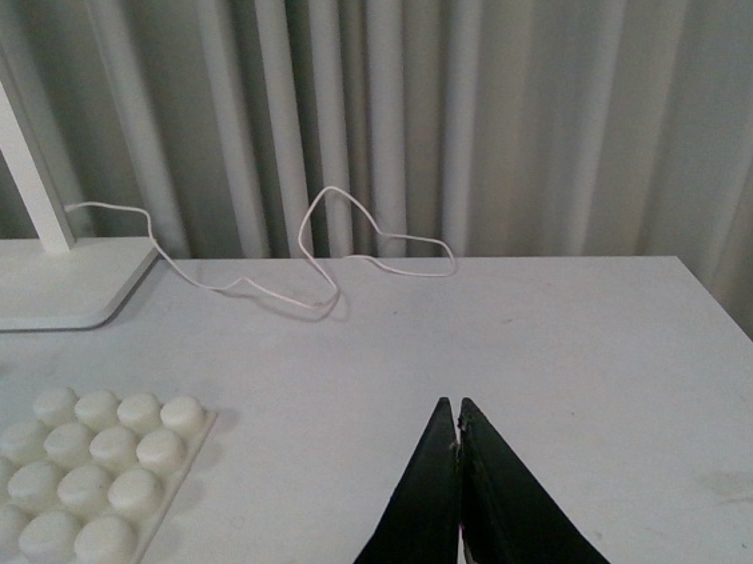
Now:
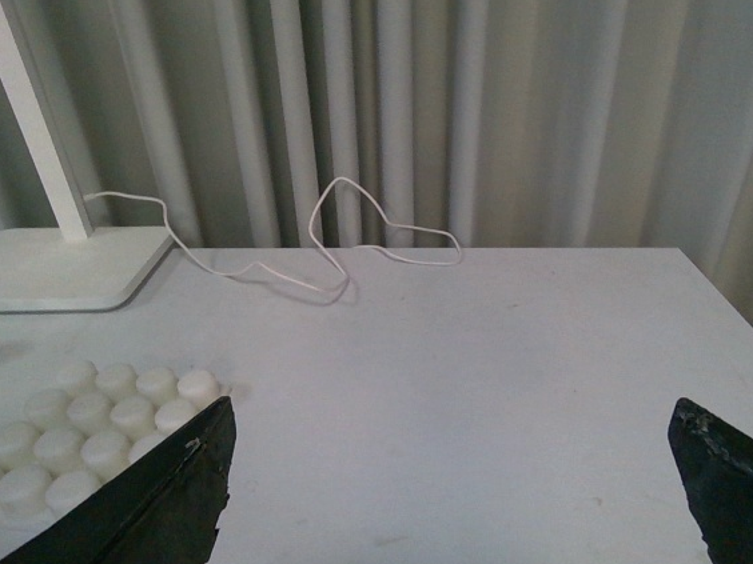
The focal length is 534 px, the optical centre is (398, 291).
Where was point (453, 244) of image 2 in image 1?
[446, 254]
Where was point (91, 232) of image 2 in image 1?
[73, 244]
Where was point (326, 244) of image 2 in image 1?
[316, 254]
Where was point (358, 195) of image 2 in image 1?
[348, 204]
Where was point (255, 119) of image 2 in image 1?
[241, 126]
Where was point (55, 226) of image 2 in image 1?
[35, 237]
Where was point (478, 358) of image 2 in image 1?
[473, 377]
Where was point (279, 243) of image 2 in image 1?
[268, 252]
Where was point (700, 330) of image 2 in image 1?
[700, 345]
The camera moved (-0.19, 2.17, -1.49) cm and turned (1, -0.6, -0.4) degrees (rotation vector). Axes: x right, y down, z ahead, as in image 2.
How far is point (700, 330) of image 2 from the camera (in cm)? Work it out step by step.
In image 1: (700, 345)
Lens distortion: small
Corrected for the turn = (700, 345) rotated by (-1, 0.6, 0.4) degrees = (708, 357)
Disparity in y = 357 - 330 = 27 px
Pixels from centre = 357 - 291 = 66 px
Depth = (focal length · move down - pixels from centre · move ahead) / disparity = (534 · 2.17 - 66 · (-1.49)) / 27 = (1158.78 - (-98.34)) / 27 = 1257.12 / 27 = 46.6 cm
